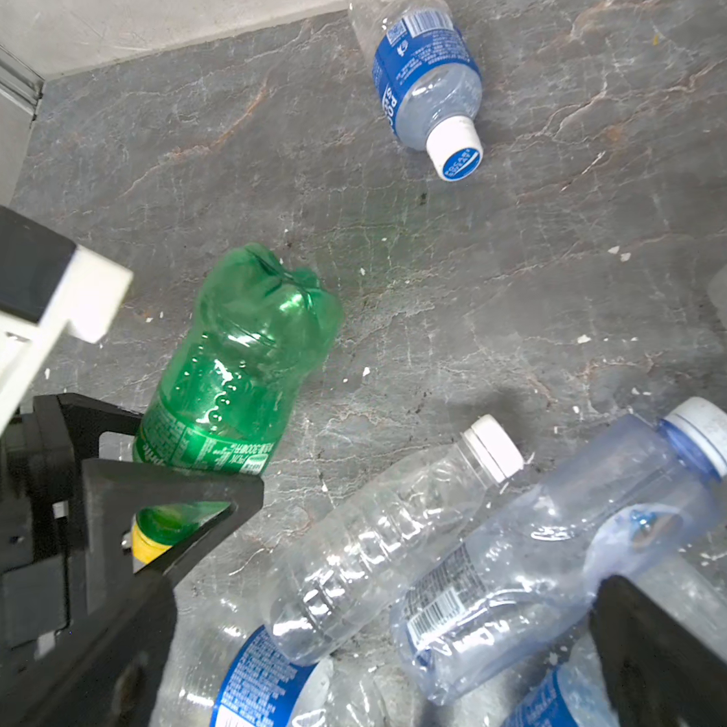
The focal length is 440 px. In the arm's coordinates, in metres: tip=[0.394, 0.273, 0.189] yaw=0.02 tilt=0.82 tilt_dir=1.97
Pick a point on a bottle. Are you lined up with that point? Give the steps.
Bottle: pixel (425, 72)
Where the gripper would land if it went straight down: (475, 528)
Offset right in the image ~ -0.010 m
Offset up in the image ~ 0.238 m
Image right, in the arm's axes = (cos(yaw), sin(yaw)) = (cos(0.02), sin(0.02)) = (1.000, 0.020)
Image up, in the arm's axes = (-sin(yaw), cos(yaw)) = (-0.020, 1.000)
Move = offset right * image right + offset up * image up = -0.010 * (1.000, 0.020) + 0.238 * (-0.020, 1.000) = (-0.015, 0.238) m
New position = tip + move = (0.394, 0.273) + (-0.015, 0.238) = (0.379, 0.511) m
Distance to move = sqrt((-0.015)**2 + 0.238**2) = 0.238 m
Lined up (within 0.02 m)? 0.238 >= 0.02, so no
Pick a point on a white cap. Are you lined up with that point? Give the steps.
White cap: pixel (455, 151)
Where the gripper would land if it went straight down: (475, 528)
Offset right in the image ~ 0.002 m
Offset up in the image ~ 0.199 m
Image right, in the arm's axes = (cos(yaw), sin(yaw)) = (cos(0.02), sin(0.02)) = (1.000, 0.020)
Image up, in the arm's axes = (-sin(yaw), cos(yaw)) = (-0.020, 1.000)
Move = offset right * image right + offset up * image up = 0.002 * (1.000, 0.020) + 0.199 * (-0.020, 1.000) = (-0.002, 0.199) m
New position = tip + move = (0.394, 0.273) + (-0.002, 0.199) = (0.392, 0.472) m
Distance to move = sqrt((-0.002)**2 + 0.199**2) = 0.199 m
Lined up (within 0.02 m)? 0.199 >= 0.02, so no
